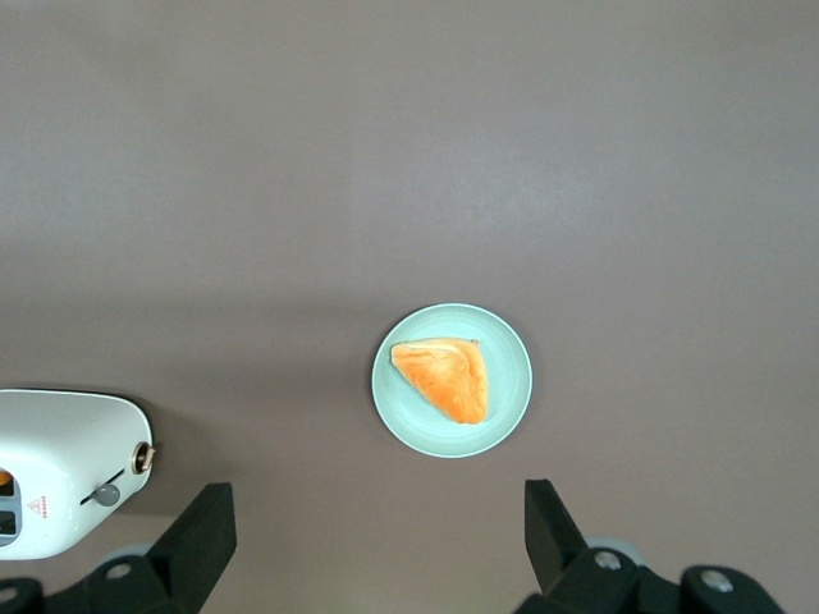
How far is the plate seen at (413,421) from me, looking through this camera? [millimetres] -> 633 mm
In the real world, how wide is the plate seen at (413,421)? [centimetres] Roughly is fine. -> 20 cm
